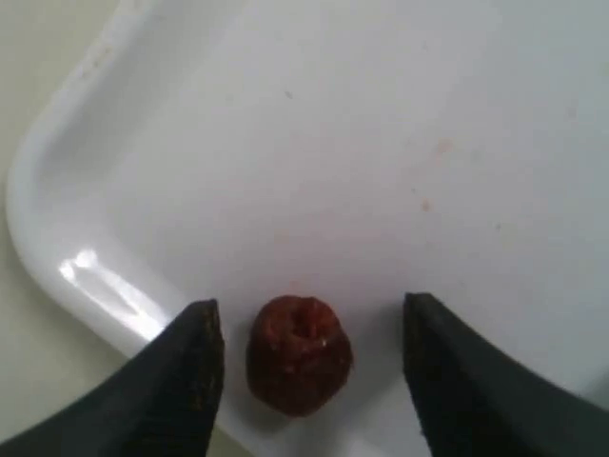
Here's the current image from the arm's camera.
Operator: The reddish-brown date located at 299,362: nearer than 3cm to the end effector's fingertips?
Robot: Yes.
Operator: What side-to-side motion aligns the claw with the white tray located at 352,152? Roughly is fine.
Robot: Estimate: 1cm to the right.
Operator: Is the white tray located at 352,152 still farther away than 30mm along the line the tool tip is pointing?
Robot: No.
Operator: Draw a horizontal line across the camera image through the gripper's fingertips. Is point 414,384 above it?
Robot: No.
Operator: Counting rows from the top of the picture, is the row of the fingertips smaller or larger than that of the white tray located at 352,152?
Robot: The row number is larger for the fingertips.
